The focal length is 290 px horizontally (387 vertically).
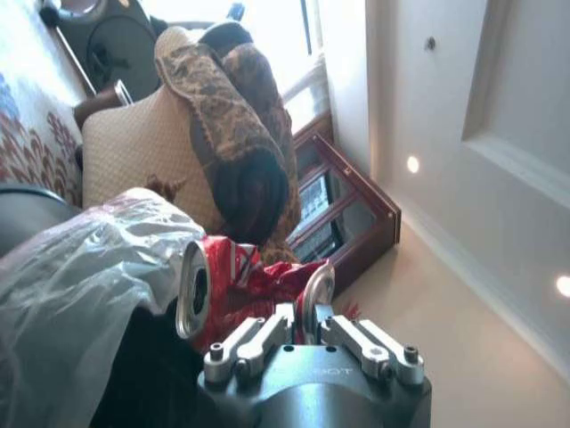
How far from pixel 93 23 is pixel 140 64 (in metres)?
0.306

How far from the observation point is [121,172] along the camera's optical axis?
0.993 metres

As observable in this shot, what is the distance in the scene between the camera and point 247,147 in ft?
2.406

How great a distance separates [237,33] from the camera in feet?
4.500

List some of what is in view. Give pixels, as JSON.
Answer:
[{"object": "liner", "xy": [80, 267]}, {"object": "can", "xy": [237, 276]}]

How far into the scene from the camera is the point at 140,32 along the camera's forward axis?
1986 millimetres

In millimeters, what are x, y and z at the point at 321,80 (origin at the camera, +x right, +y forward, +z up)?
(445, 3890, 1370)

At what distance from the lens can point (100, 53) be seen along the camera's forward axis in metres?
1.919

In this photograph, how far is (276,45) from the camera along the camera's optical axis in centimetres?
355.1

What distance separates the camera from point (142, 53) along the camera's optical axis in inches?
80.40

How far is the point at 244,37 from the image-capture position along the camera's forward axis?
137.4cm

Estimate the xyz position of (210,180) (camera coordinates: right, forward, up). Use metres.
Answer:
(-0.211, 0.791, 0.074)
